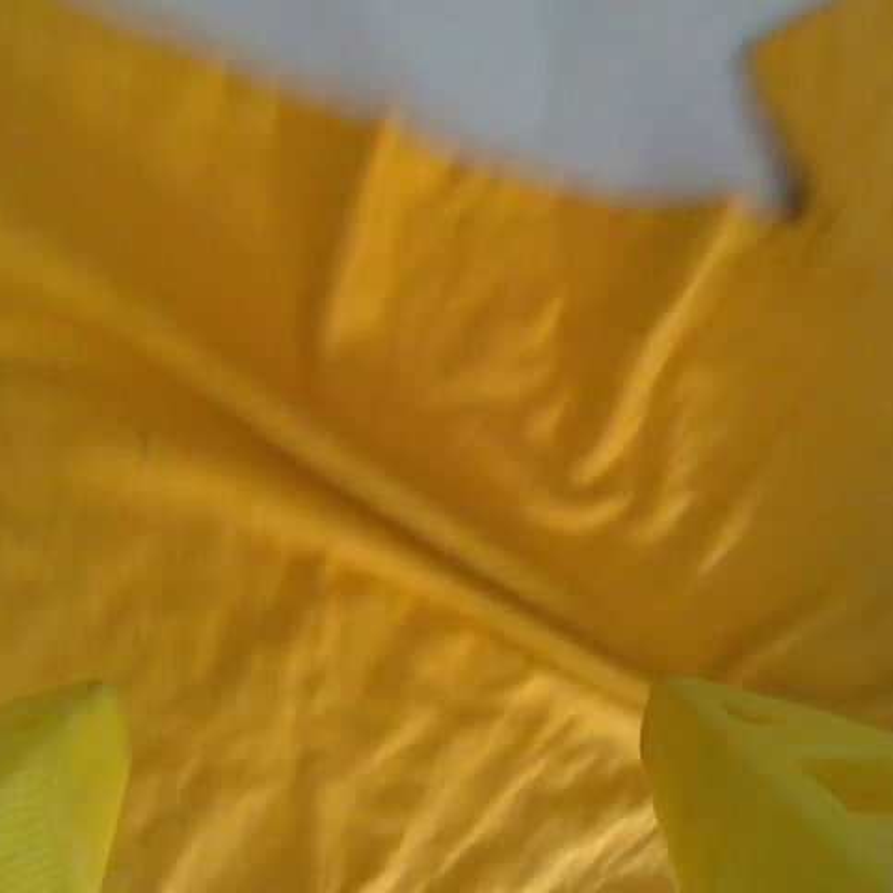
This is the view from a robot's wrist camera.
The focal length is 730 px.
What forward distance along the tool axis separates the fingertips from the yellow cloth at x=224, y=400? 12.8 centimetres
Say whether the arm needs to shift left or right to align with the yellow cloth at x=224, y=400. Left
